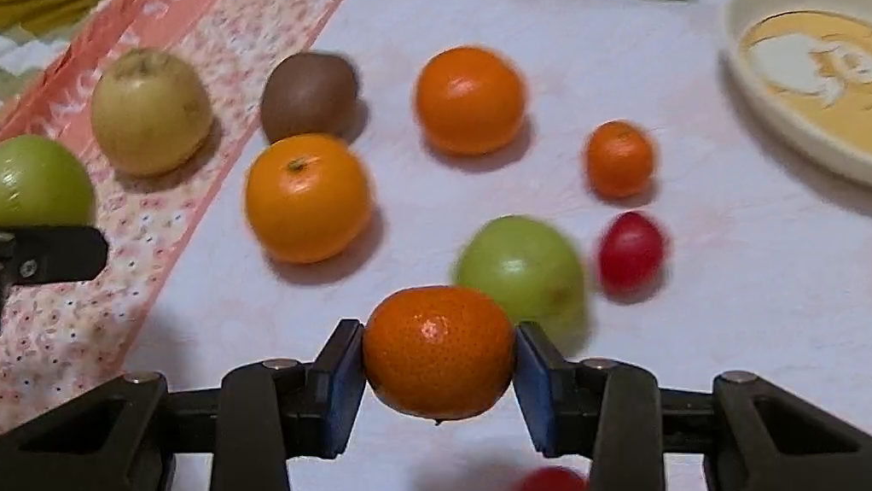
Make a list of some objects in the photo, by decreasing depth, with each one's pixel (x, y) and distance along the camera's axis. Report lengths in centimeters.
brown kiwi: [307, 91]; 32.2 cm
orange fruit: [470, 101]; 30.1 cm
orange fruit: [621, 159]; 28.1 cm
orange fruit: [307, 197]; 26.4 cm
orange fruit: [436, 353]; 12.5 cm

